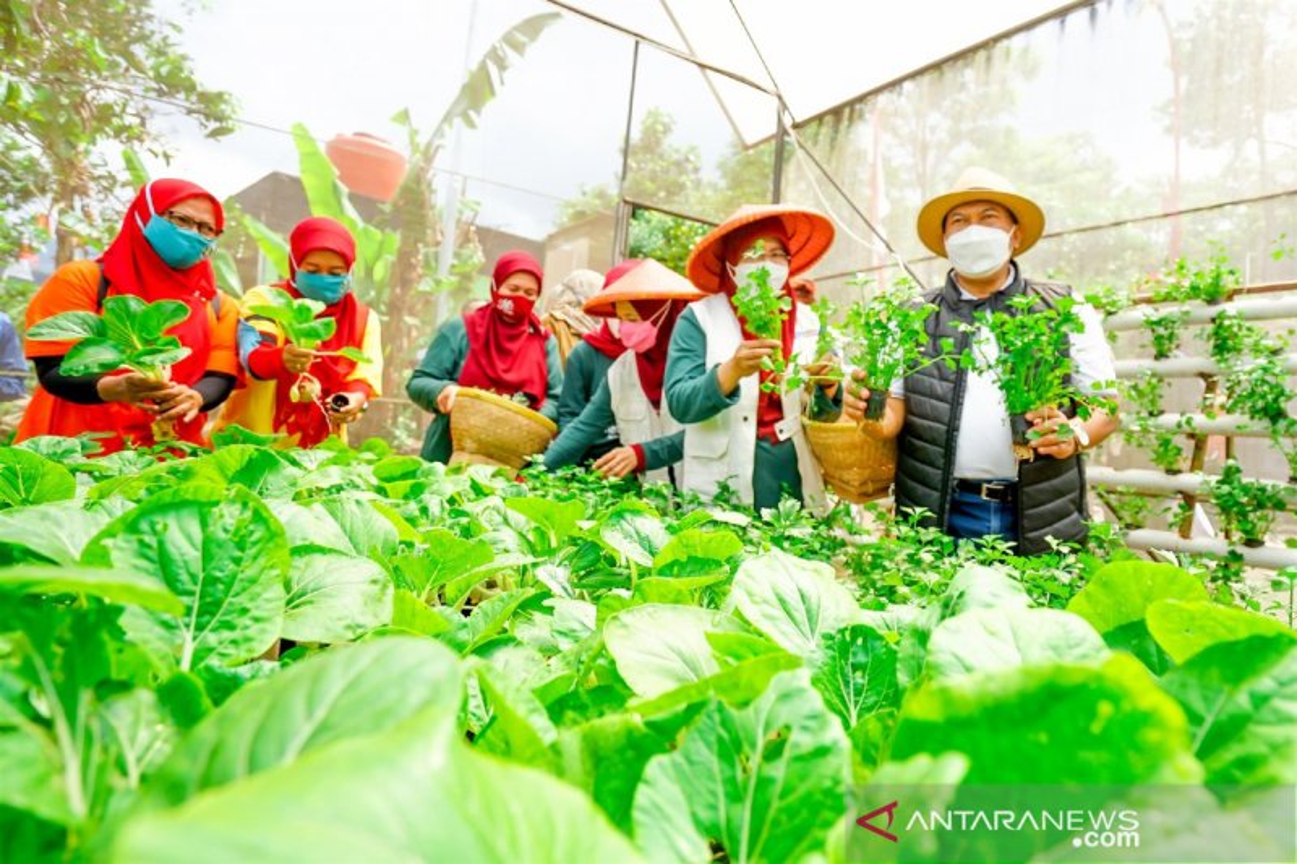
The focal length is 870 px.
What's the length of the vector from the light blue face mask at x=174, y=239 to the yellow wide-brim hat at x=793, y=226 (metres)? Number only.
1.27
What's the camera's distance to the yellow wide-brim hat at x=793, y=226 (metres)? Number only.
1.94
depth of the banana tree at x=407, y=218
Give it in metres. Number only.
4.39
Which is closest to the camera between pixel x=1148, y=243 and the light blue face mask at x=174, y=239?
light blue face mask at x=174, y=239
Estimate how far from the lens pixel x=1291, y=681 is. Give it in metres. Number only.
0.49
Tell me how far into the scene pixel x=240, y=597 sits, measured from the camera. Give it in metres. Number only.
0.56
